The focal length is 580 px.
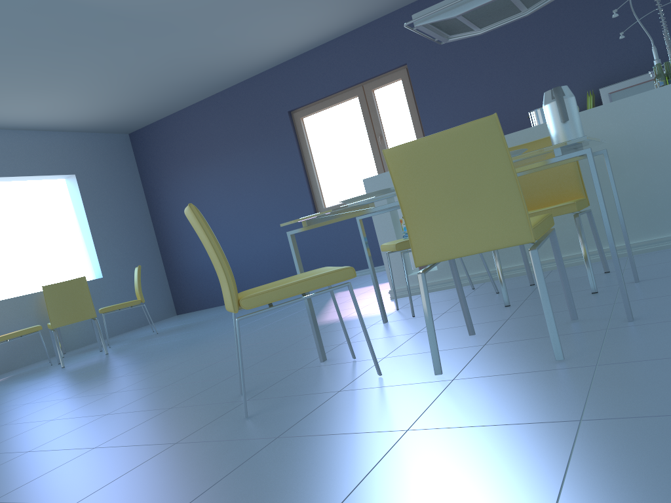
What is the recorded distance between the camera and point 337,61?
20.1 ft

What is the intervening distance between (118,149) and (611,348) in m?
7.11

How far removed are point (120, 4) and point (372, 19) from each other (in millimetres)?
2566

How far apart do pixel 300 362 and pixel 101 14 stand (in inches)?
128

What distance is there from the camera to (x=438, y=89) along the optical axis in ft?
18.5

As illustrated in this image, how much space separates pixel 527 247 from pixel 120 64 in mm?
4019

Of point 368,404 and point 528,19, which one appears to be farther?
point 528,19

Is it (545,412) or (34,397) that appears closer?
(545,412)

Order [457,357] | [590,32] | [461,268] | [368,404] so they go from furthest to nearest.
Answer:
[590,32] > [461,268] > [457,357] > [368,404]

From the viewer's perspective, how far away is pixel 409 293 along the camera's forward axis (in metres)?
2.88

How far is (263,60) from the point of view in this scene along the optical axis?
6203 mm

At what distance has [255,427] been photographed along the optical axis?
1713mm

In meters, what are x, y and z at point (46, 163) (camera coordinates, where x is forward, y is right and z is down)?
(6.61, -3.28, -1.00)

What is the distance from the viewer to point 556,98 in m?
2.11

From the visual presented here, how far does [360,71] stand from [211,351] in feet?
12.0

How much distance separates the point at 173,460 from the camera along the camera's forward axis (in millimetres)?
1602

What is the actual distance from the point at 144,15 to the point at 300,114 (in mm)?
2296

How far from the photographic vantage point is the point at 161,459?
1.64 meters

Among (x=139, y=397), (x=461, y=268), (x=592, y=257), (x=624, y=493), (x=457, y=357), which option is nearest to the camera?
(x=624, y=493)

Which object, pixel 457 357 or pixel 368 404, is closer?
pixel 368 404

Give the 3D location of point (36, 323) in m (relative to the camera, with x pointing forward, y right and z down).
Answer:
(6.11, -3.15, 0.75)

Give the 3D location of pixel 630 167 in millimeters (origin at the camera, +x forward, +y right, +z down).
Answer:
(3002, 1522, -432)

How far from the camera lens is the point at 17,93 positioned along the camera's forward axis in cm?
535
